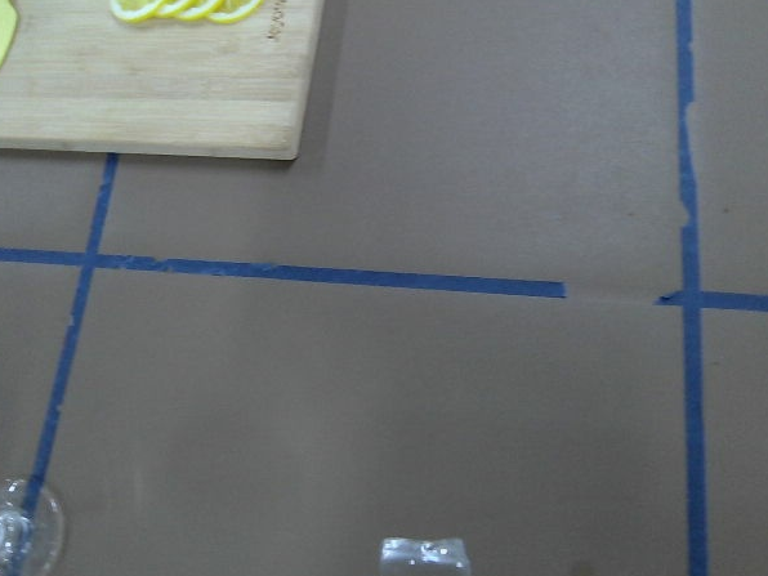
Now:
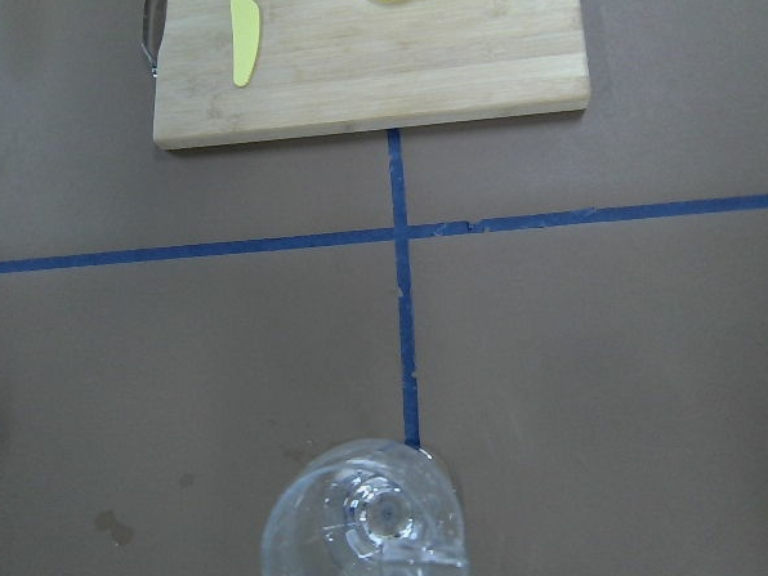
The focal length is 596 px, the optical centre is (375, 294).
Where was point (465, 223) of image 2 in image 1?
[151, 259]
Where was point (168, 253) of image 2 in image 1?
out of view
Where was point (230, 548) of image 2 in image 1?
out of view
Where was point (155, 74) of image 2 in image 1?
out of view
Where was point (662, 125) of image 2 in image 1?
[363, 188]
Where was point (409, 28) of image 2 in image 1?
[143, 55]
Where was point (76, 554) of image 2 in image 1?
out of view
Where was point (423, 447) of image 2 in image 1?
[45, 485]
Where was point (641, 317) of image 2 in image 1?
[285, 385]
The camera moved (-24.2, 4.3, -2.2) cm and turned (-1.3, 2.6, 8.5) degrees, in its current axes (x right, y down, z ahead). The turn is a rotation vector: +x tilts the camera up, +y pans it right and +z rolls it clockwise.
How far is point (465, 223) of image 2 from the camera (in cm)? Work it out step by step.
Match in image 1: (151, 259)
Lens distortion: small
Corrected for the turn = (151, 259) rotated by (1.3, -2.6, -8.5) degrees = (116, 281)
Disparity in x = 116 - 465 = -349 px
Pixels from centre = 116 - 375 = -259 px
Depth = (focal length × move right - pixels from centre × move ahead) / disparity = (596 × (-24.2) - (-259) × (-2.2)) / (-349) = (-14423.2 - 569.8) / (-349) = -14993 / (-349) = 43.0 cm
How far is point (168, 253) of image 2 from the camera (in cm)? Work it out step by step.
Match in image 1: out of view, so can't triangulate
Depth ≈ 45.6 cm
